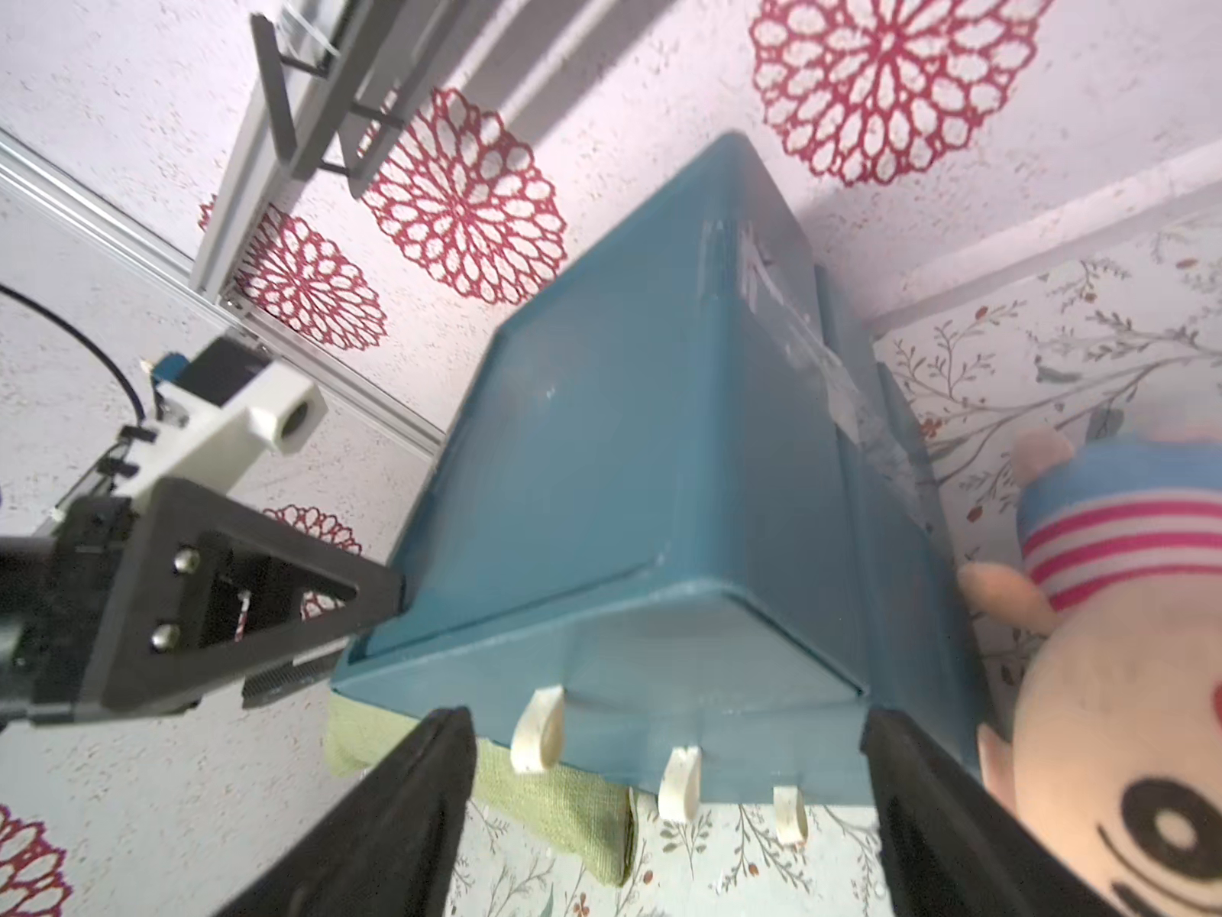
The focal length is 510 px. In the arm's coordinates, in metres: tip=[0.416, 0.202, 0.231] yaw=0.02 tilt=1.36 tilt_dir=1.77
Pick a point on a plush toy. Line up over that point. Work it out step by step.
Plush toy: at (1199, 769)
Where the gripper would land: (669, 741)
Gap right in the image: about 0.075 m
Gap up in the image: about 0.010 m (measured in the arm's xy plane; from this camera angle, the point appears below the landing spot)
Image right, in the arm's axes = (cos(yaw), sin(yaw)) = (cos(0.02), sin(0.02)) = (1.000, 0.020)
Image up, in the arm's axes = (-sin(yaw), cos(yaw)) = (-0.020, 1.000)
Move = gap right * image right + gap up * image up = 0.075 * (1.000, 0.020) + 0.010 * (-0.020, 1.000) = (0.075, 0.011) m
Target = tip + move = (0.416, 0.202) + (0.075, 0.011) = (0.491, 0.213) m
Distance to move = sqrt(0.075^2 + 0.011^2) = 0.076 m
Lined up to begin with (within 0.02 m)? 0.076 >= 0.02, so no
